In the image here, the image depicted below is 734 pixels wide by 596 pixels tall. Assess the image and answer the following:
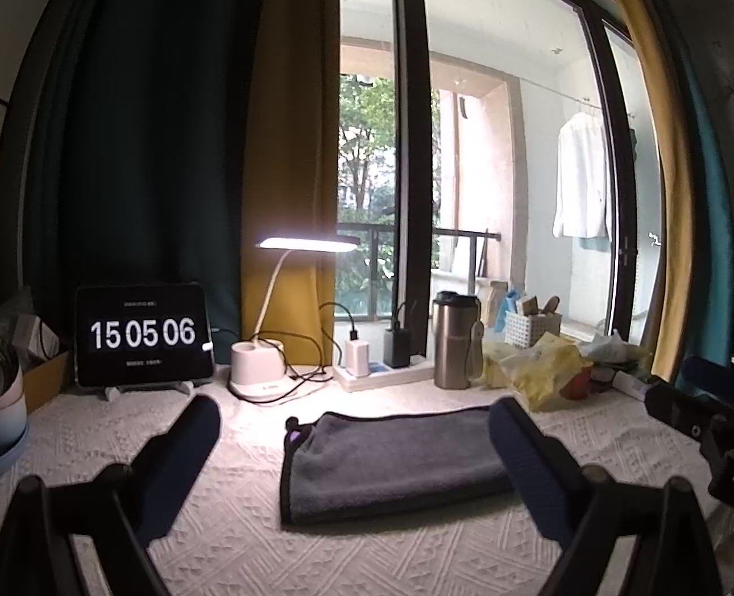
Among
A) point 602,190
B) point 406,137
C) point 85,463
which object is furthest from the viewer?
point 602,190

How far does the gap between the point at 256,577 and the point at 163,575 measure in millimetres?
74

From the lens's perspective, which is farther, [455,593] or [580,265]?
[580,265]

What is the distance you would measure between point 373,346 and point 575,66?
2.833 metres

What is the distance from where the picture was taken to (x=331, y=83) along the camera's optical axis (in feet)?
1.763

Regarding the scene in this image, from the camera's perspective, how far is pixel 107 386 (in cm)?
43.6

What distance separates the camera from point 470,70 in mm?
2087

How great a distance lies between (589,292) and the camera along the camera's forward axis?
6.984ft

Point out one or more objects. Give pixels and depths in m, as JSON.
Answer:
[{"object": "lit desk lamp", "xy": [263, 370], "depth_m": 0.560}, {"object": "clock tablet", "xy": [144, 336], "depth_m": 0.501}, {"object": "steel tumbler", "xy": [456, 341], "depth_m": 0.578}, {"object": "dark hem", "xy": [285, 488], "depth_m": 0.285}, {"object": "white textured tablecloth", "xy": [354, 569], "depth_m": 0.210}]

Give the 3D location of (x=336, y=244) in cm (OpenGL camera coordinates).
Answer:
(-4.2, 7.6, -48.5)

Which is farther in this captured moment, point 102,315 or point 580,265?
point 580,265

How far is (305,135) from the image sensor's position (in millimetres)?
545

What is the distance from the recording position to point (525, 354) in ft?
1.686

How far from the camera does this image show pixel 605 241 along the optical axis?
1716 mm

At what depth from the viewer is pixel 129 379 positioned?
0.462 meters

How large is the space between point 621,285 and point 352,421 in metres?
1.101

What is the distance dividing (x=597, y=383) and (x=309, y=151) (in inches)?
26.47

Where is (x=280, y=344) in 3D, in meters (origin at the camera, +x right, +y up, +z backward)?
(-0.151, -0.081, -0.595)
